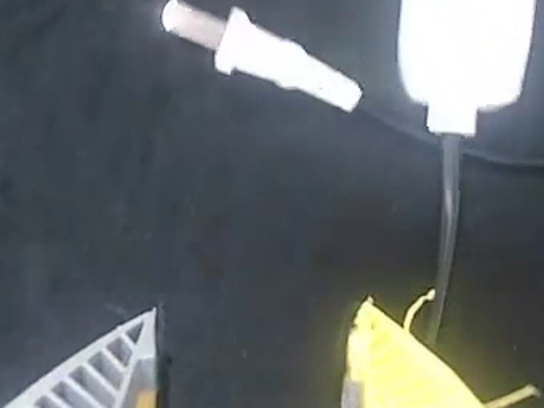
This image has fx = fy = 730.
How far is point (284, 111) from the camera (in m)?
0.20
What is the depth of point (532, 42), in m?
0.20
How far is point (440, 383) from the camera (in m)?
0.11
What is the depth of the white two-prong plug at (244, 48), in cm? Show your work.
Physical size ≈ 5.9 cm
Opposite edges: (166, 1), (347, 111)
Size in pixels = sqrt((347 - 166)^2 + (111 - 1)^2) = 212 px
Distance from the camera = focal length * physical size / size in pixels = 730 * 5.9 / 212 = 20.3 cm
